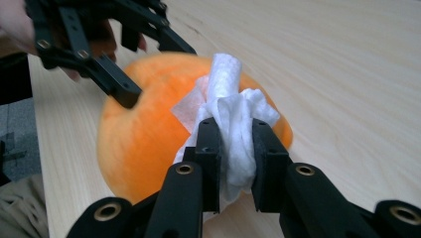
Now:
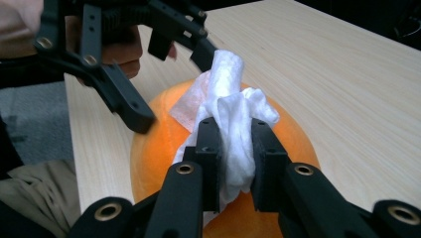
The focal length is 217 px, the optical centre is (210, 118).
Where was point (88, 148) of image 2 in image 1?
[58, 157]
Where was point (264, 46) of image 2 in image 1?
[247, 19]
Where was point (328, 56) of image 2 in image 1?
[318, 20]
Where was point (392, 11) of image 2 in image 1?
out of view
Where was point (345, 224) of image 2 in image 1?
on the gripper
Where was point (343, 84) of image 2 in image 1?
[338, 48]
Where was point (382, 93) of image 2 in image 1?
[384, 51]
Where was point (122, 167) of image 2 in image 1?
[95, 174]
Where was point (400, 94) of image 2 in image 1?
[405, 50]
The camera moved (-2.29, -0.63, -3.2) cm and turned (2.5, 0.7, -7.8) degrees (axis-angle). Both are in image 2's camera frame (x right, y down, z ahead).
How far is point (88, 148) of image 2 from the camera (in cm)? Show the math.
Same point in image 1: (58, 157)
Lens distortion: small
Without the rotation = (58, 157) rotated by (-2.5, -0.7, 7.8) degrees = (48, 146)
Shift in x = 48 - 88 = -40 px
Pixels from centre = 48 - 210 = -162 px
Depth = (focal length * move right - pixels from centre * move ahead) / shift = (217 * (-2.29) - (-162) * (-3.2)) / (-40) = (-496.93 - 518.4) / (-40) = -1015.33 / (-40) = 25.4 cm
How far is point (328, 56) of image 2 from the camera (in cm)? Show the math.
Same point in image 1: (318, 20)
Lens distortion: small
Without the rotation = (318, 20) rotated by (-2.5, -0.7, 7.8) degrees = (324, 47)
Shift in y = 47 - 56 = -9 px, too small to triangulate
Depth by eye ≈ 39.4 cm
